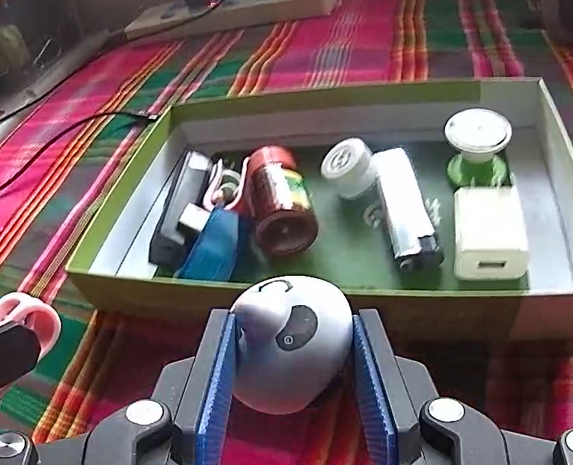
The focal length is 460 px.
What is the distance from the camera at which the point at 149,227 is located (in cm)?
27.0

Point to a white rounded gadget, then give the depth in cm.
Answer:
[292,349], 11.5 cm

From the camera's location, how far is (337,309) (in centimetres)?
11.9

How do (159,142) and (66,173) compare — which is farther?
(66,173)

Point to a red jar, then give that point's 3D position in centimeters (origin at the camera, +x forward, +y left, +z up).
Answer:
(281,197), at (21.5, 0.2, 1.6)

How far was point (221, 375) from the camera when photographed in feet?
0.314

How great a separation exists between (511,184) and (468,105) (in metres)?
0.057

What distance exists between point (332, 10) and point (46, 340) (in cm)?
43.7

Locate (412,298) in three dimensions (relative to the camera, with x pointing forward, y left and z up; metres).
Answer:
(0.161, -0.045, -0.024)

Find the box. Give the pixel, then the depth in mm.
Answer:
[441,315], 165 mm

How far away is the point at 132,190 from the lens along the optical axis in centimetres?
26.2

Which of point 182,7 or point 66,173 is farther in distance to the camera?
point 182,7

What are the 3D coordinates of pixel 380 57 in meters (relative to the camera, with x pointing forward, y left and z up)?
(0.352, -0.077, 0.143)

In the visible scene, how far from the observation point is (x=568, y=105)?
26.5cm

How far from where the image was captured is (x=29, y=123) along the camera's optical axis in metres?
0.440

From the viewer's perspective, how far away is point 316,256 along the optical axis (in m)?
0.227

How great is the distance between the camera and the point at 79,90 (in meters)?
0.469

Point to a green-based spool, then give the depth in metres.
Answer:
(476,149), 0.207 metres

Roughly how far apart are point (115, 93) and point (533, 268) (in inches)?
15.99

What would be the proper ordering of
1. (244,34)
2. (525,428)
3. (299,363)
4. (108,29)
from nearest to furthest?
(299,363) < (525,428) < (244,34) < (108,29)

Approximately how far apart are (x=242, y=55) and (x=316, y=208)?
0.233 m

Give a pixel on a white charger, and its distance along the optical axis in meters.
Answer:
(490, 234), 0.187 meters
